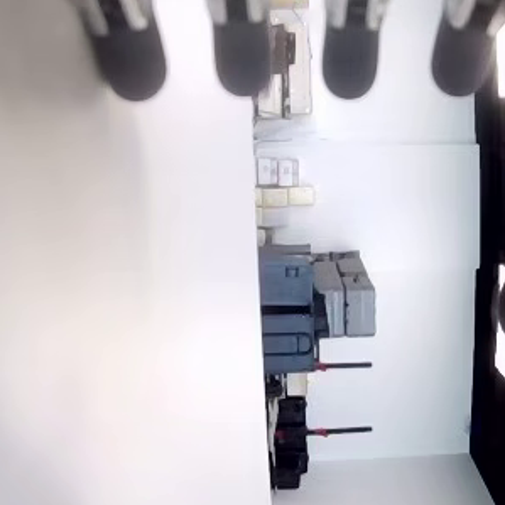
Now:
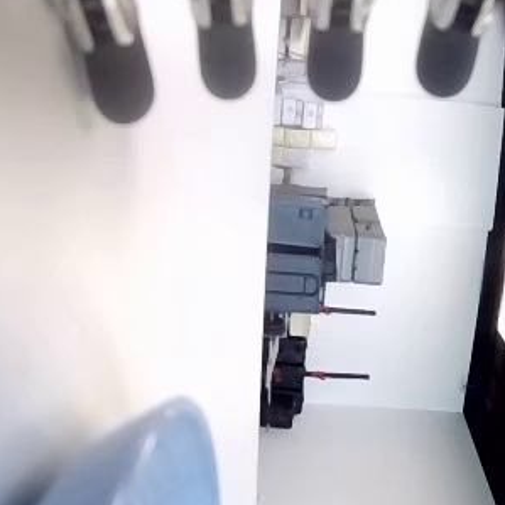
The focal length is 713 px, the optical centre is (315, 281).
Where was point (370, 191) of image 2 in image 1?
[354, 243]
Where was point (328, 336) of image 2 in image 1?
[326, 393]
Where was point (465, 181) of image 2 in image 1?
[447, 222]
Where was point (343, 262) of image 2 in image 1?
[334, 317]
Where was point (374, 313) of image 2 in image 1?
[369, 364]
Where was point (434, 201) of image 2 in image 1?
[419, 246]
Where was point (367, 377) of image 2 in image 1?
[369, 429]
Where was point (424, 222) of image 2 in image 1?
[411, 267]
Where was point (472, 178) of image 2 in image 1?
[454, 217]
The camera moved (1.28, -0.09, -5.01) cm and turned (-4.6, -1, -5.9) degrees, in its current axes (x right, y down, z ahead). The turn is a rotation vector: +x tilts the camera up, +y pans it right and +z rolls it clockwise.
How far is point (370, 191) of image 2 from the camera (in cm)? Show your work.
Same point in image 1: (354, 243)
Lens distortion: small
With the camera's turn undone = (354, 243) rotated by (4.6, 1, 5.9) degrees = (374, 190)
Disparity in x = 374 - 370 = 4 px, too small to triangulate
Depth ≈ 455.9 cm
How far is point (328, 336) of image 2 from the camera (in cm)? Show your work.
Same point in image 1: (326, 393)
Lens distortion: small
With the camera's turn undone = (326, 393) rotated by (4.6, 1, 5.9) degrees = (330, 336)
Disparity in x = 330 - 328 = 2 px, too small to triangulate
Depth ≈ 478.3 cm
